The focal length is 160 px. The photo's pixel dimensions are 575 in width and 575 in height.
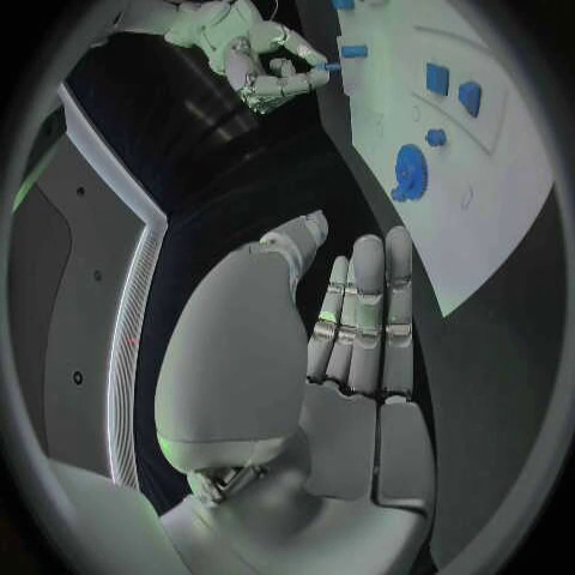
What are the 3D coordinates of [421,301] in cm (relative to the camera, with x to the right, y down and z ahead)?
(23.5, 1.9, 23.6)

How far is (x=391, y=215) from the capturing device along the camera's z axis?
0.289m

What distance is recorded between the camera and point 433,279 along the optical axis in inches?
7.12

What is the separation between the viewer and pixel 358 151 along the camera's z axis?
0.342 metres

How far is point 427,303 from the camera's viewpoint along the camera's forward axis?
8.57 inches

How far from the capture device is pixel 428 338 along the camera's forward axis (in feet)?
0.739

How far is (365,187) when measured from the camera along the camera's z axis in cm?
39.0

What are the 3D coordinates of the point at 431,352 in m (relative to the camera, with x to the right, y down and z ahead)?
(0.252, 0.091, 0.215)

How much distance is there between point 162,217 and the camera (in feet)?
4.363

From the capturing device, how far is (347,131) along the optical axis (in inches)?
14.32

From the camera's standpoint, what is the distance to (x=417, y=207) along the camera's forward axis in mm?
181

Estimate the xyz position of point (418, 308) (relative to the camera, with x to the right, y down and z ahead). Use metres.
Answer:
(0.242, 0.030, 0.249)
